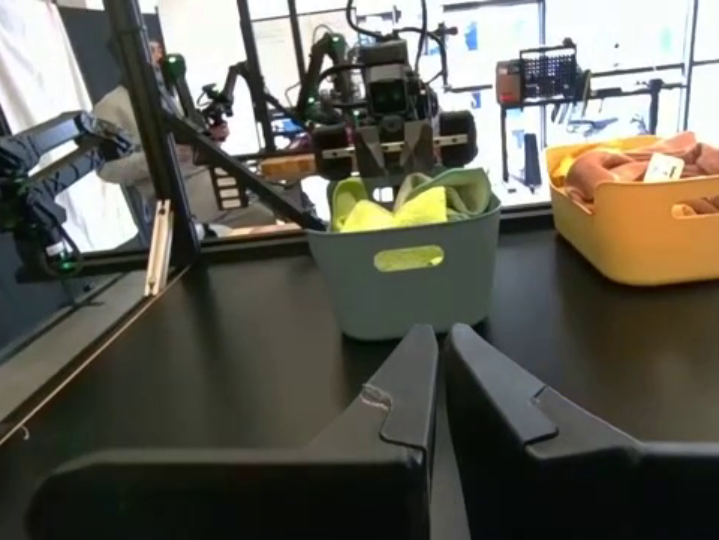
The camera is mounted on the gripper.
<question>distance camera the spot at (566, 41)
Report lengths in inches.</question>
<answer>132.3 inches.</answer>
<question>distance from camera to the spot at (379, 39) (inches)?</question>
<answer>23.8 inches.</answer>
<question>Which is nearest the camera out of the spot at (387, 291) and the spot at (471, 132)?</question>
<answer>The spot at (387, 291).</answer>
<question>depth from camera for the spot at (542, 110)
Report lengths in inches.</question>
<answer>135.8 inches.</answer>
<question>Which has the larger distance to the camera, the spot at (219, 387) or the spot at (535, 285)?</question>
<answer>The spot at (535, 285).</answer>
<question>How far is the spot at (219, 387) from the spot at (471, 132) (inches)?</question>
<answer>15.0 inches.</answer>
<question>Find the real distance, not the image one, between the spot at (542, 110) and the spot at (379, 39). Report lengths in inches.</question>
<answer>128.1 inches.</answer>
